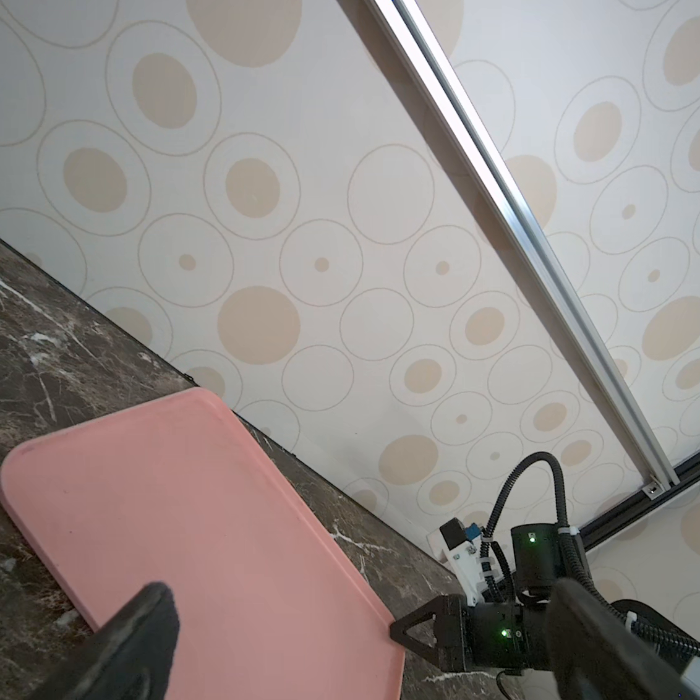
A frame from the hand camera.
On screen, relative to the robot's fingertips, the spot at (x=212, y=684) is lower.
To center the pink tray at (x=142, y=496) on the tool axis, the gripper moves 178 mm left and 157 mm down.
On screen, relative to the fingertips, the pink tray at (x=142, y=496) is higher.
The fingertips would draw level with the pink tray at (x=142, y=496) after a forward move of 209 mm.
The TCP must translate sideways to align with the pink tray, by 178 mm left.
